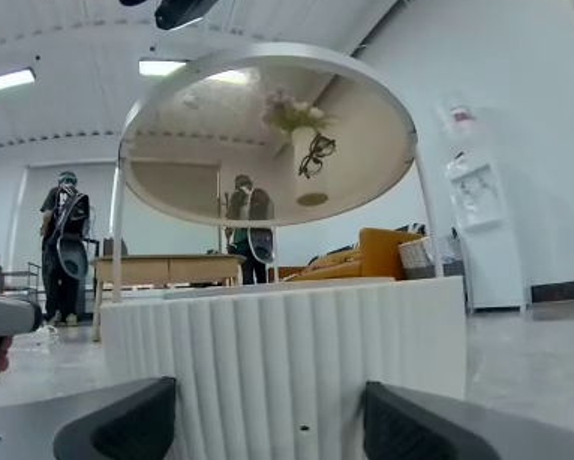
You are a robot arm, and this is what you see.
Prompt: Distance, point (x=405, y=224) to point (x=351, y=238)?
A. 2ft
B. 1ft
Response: A.

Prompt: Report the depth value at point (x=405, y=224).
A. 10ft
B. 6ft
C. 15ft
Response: B.

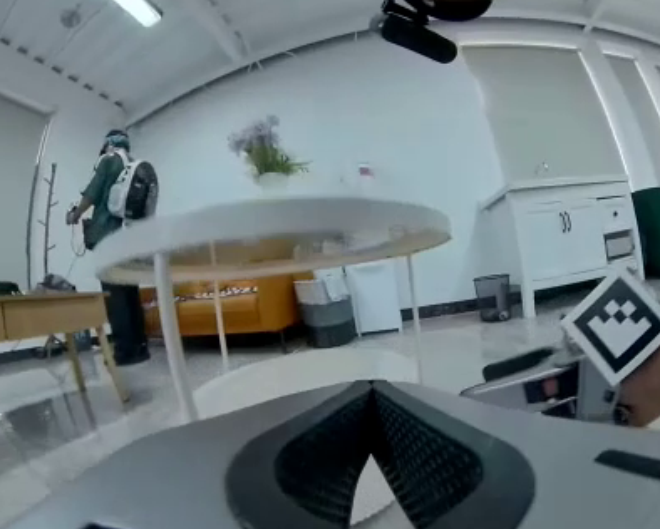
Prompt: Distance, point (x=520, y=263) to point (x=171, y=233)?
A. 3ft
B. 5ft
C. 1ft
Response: B.

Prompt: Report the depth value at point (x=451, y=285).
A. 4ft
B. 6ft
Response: B.

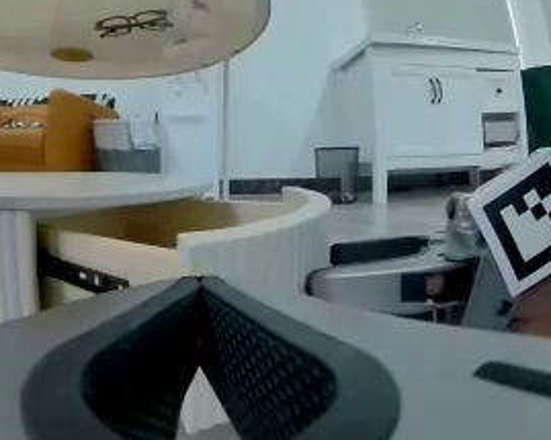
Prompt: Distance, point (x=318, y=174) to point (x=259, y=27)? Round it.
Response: 4ft

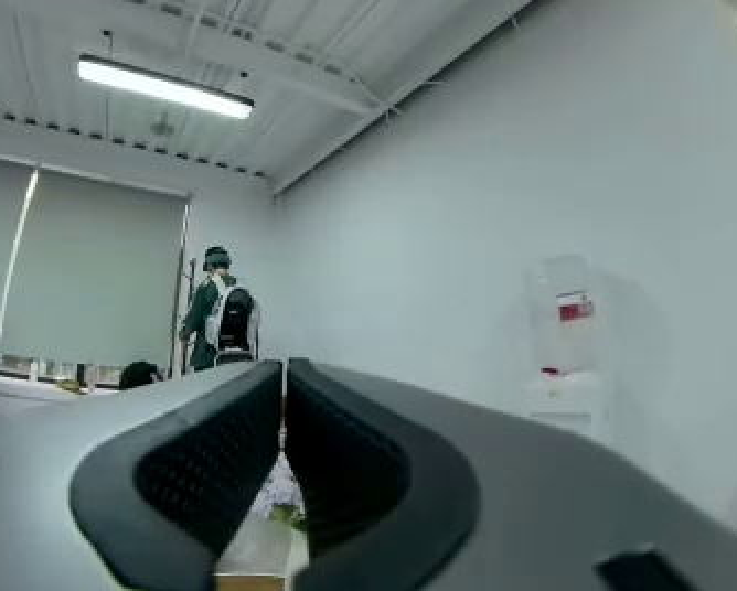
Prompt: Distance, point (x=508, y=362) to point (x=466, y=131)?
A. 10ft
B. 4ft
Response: B.

